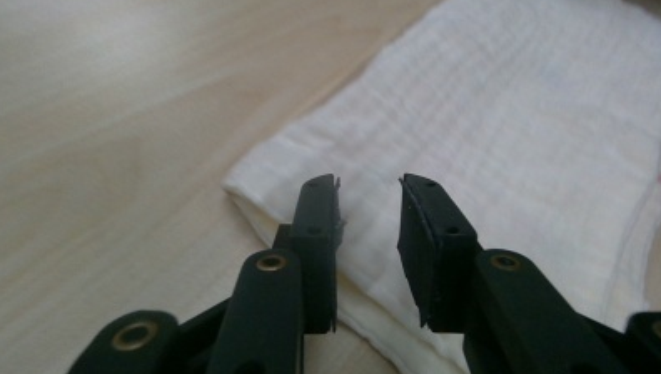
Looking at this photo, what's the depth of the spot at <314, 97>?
6.5 in
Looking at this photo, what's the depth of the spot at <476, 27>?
8.4 in
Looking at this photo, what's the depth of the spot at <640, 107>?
7.8 in
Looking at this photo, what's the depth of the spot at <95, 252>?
4.6 in
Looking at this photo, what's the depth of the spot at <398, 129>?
6.3 in
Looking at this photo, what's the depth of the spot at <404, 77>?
7.0 in
